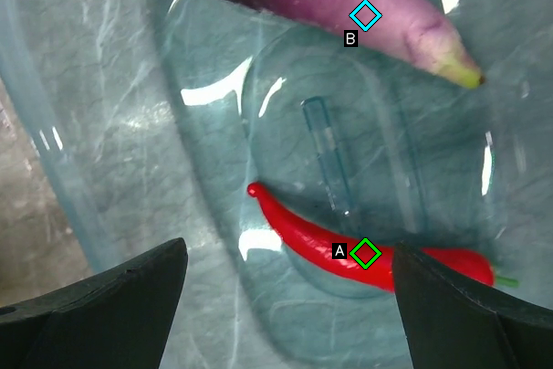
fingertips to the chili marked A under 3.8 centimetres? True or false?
False

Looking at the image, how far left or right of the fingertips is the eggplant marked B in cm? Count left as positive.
-4

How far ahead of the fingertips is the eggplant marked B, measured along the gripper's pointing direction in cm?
10

